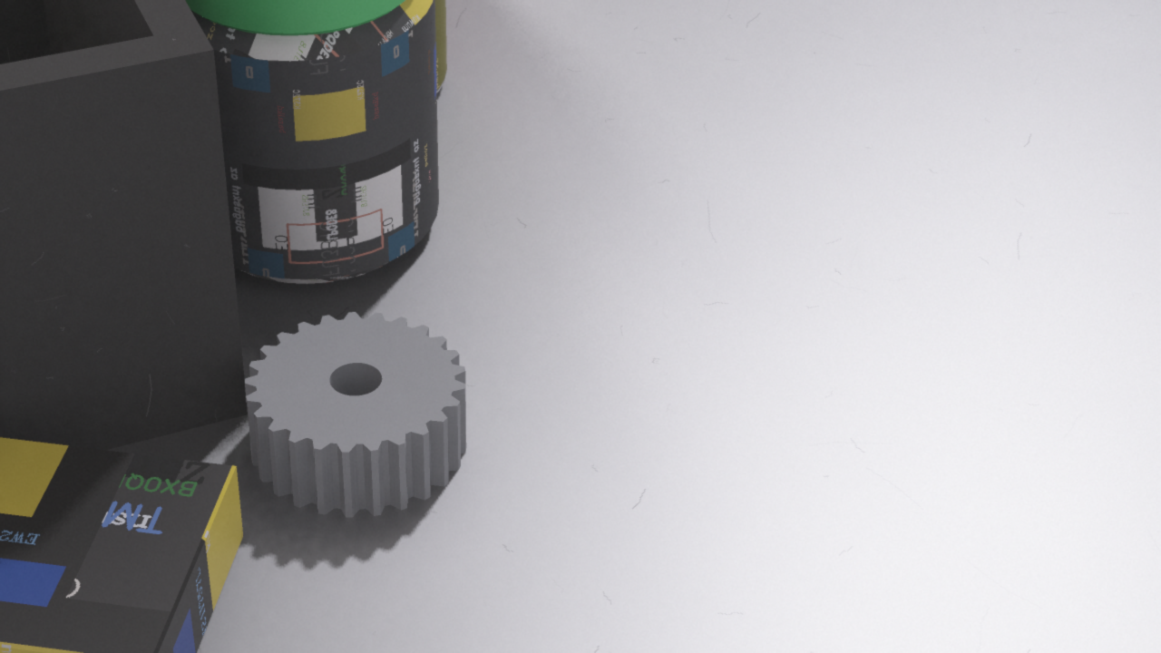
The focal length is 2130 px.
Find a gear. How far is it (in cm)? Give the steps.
Location: (356, 414)
Edge pixels: (248, 414), (465, 414)
Span in the image = 465 - 248 = 217 px
True span ~ 5.9 cm
Depth = focal length * true span / span in the image = 2130 * 5.9 / 217 = 57.9 cm
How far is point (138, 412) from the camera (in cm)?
59.1
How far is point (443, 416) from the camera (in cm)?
57.3
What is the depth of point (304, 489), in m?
0.574
